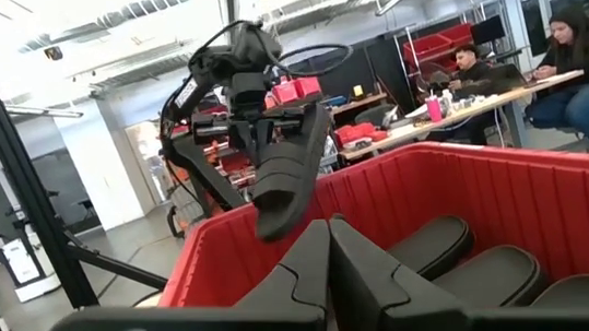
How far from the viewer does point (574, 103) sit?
8.361ft

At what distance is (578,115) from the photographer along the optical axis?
2.535 meters

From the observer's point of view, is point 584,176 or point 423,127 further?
point 423,127

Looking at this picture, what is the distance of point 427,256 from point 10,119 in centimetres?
75.0

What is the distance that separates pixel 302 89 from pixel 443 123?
0.977 m

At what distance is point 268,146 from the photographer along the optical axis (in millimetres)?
547

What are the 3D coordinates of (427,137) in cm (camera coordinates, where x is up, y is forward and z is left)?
(21.4, 267.8, -100.8)

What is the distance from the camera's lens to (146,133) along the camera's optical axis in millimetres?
5245

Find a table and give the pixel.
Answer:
(486, 103)

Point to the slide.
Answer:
(284, 182)

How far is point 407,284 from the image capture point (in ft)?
0.211

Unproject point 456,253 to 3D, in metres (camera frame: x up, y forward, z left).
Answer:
(-0.111, 0.438, -0.202)

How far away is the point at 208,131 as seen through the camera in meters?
0.580

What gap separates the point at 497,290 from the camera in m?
0.324

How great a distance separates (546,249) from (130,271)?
2.296 feet

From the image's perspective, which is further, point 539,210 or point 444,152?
point 444,152

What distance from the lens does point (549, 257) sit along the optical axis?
1.298 ft

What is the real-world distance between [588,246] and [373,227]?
0.337 meters

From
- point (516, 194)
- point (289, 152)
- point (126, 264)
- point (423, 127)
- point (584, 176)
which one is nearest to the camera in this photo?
point (584, 176)
